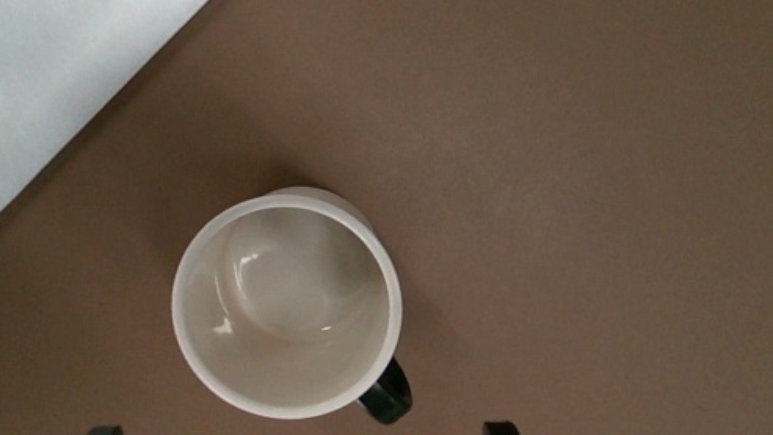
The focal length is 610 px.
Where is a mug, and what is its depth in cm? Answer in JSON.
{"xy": [286, 302], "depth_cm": 33.4}
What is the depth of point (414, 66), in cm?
32.1
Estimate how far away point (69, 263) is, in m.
0.337
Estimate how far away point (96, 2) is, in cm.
31.7
